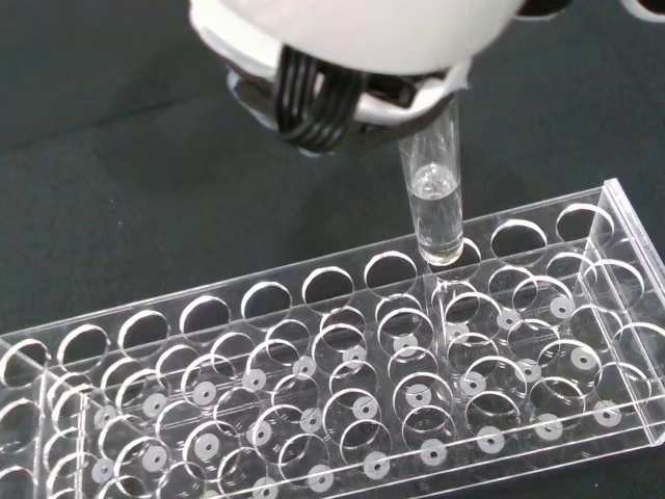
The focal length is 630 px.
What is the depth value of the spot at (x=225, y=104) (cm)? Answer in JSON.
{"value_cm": 39}
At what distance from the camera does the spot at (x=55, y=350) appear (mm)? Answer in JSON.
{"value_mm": 253}
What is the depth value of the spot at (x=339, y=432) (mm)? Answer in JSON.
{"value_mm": 270}
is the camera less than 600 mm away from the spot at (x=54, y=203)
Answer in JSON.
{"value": true}
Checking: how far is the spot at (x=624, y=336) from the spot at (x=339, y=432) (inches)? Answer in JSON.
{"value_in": 5}
